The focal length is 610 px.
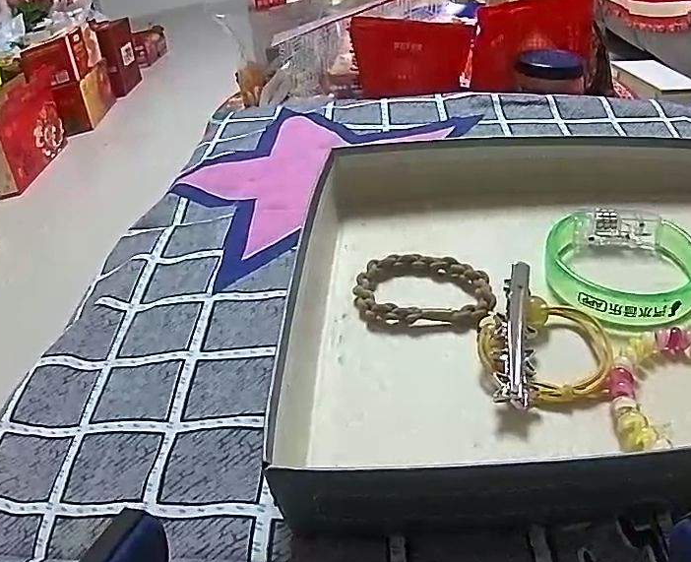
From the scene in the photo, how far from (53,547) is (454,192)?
0.850 feet

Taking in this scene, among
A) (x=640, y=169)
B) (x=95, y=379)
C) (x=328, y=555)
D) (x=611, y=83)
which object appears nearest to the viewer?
(x=328, y=555)

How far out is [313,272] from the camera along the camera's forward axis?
26.7 cm

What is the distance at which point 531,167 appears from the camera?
0.317 m

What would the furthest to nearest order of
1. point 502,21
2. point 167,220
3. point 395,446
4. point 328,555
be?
point 502,21 > point 167,220 > point 395,446 > point 328,555

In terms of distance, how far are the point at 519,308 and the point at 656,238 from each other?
100 millimetres

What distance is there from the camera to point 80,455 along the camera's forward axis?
8.61 inches

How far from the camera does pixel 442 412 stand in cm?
21.2

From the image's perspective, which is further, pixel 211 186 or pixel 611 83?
pixel 611 83

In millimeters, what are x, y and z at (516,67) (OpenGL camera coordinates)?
(216, 284, -740)

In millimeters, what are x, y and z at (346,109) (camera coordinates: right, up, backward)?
(-1, 134, -465)

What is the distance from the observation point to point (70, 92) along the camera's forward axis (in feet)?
7.406

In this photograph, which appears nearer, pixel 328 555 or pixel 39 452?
pixel 328 555

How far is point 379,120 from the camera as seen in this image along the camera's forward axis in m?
0.446

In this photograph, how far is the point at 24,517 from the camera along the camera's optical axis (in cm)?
19.7

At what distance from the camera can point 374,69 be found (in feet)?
2.531

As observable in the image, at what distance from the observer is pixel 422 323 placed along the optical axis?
0.251m

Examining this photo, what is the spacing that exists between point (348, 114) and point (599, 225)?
0.794ft

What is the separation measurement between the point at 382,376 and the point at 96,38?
2.719m

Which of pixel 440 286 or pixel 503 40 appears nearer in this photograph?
pixel 440 286

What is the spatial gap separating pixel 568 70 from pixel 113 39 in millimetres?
2477

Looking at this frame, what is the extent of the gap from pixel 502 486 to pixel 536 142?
0.706 feet

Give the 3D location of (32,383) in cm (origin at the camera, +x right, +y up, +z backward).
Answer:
(-14.7, -4.4, -25.4)
